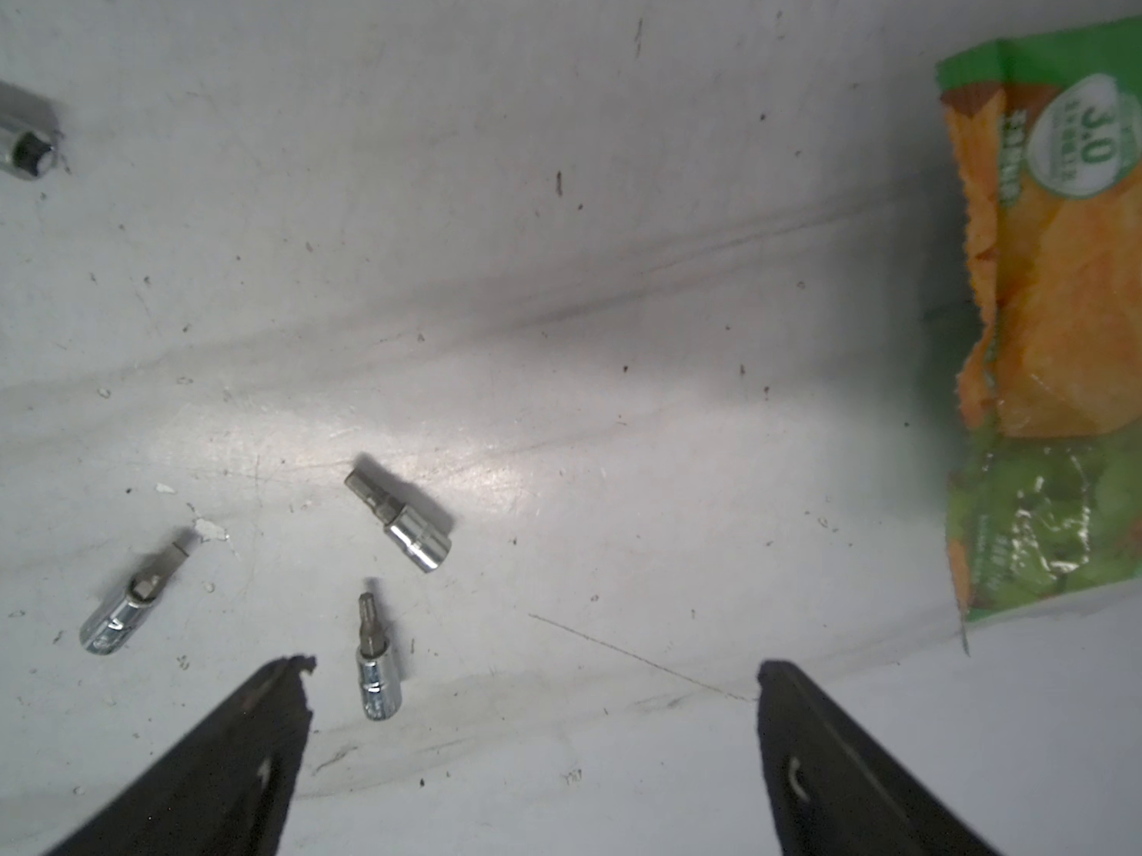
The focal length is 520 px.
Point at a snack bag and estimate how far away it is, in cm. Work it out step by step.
Location: (1123, 127)
Opposite edges: (1113, 23), (1124, 578)
Size in the image = sqrt((1124 - 1113)^2 + (578 - 23)^2) = 555 px
Real size: about 11.2 cm
Depth = focal length * real size / size in the image = 520 * 11.2 / 555 = 10.5 cm
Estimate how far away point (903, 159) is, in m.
0.122
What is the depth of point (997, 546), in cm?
12.6
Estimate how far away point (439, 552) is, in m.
0.144
